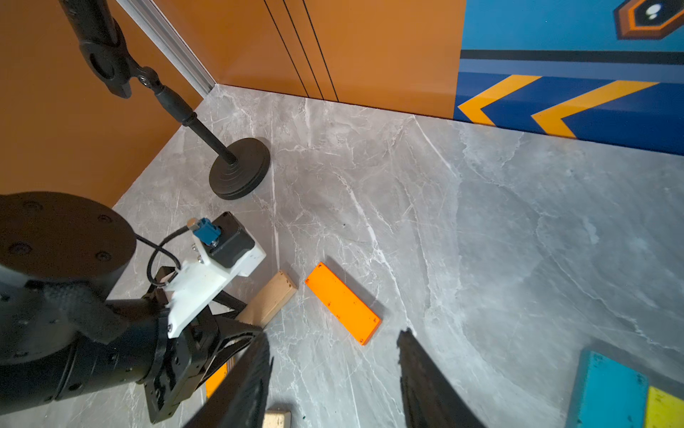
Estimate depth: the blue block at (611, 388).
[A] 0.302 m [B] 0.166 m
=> B
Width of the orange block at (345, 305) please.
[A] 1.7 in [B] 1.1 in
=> B
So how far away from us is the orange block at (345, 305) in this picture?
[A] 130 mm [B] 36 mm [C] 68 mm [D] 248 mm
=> D
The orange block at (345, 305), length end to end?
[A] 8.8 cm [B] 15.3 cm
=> A
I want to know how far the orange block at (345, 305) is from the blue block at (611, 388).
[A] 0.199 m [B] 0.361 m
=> A
